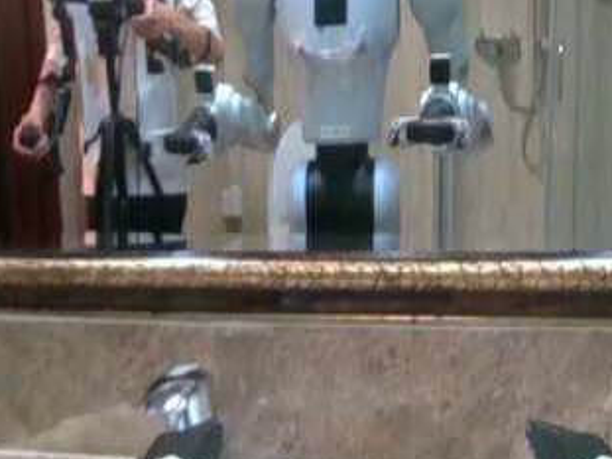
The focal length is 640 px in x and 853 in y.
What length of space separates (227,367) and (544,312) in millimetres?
306

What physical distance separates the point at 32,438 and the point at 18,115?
59.68 inches

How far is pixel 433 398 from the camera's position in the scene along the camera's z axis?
59.5 centimetres

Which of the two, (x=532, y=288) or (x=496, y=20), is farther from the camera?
(x=496, y=20)

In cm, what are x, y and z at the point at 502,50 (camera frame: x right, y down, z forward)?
(82.3, -56.1, 262.0)

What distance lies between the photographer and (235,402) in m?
0.641

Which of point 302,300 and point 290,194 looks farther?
point 290,194

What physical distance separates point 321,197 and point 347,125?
0.122m

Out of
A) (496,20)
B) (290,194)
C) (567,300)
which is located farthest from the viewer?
(496,20)

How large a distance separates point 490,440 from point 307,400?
0.176 m

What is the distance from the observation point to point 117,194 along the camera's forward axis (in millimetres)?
1729

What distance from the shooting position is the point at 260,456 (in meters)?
0.641

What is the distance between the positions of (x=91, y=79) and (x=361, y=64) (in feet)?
2.787

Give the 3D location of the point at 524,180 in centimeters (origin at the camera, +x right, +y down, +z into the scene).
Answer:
(92.1, -15.5, 264.1)

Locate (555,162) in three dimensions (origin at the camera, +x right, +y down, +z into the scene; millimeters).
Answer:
(1041, -209, 2599)

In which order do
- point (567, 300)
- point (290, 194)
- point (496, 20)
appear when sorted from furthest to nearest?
1. point (496, 20)
2. point (290, 194)
3. point (567, 300)

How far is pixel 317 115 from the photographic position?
1269mm

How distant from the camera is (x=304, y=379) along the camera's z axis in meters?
0.624

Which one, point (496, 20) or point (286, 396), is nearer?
point (286, 396)

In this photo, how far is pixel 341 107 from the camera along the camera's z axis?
1261 mm

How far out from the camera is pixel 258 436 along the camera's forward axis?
0.640 metres

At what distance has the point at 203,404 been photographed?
0.550 m

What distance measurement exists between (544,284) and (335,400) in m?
0.212
